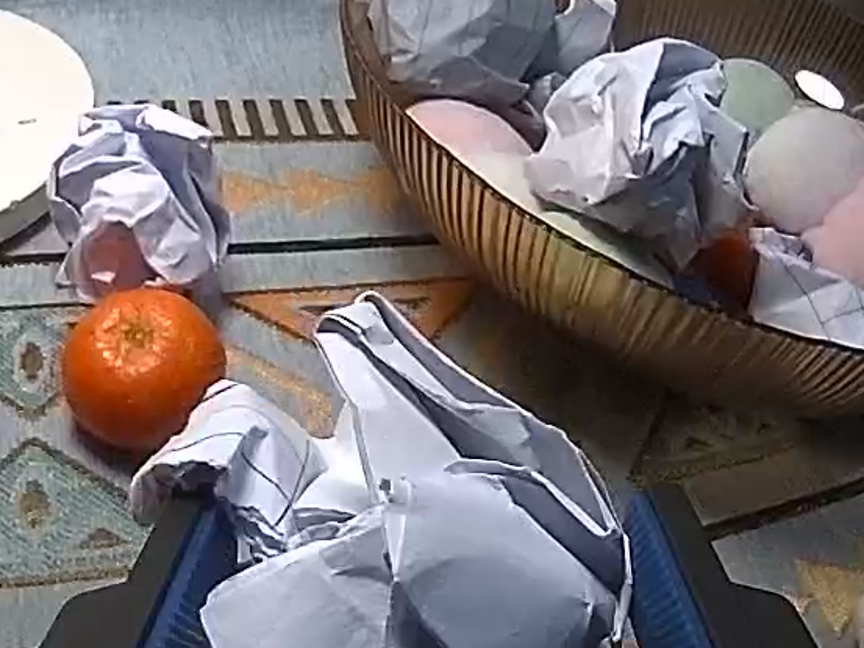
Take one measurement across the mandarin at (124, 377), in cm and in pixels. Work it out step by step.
True size ≈ 4.2 cm
Opposite edges: (78, 429), (195, 301)
Size in the image = √((195 - 78)² + (429 - 301)²) = 173 px
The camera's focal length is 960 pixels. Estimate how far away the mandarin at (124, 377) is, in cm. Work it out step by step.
Depth = focal length · true size / size in the image = 960 · 4.2 / 173 = 23.3 cm
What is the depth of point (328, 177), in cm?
34.0
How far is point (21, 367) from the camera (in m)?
0.241
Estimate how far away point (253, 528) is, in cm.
11.3
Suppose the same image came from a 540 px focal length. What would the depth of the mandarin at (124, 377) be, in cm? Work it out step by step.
Depth = focal length · true size / size in the image = 540 · 4.2 / 173 = 13.1 cm
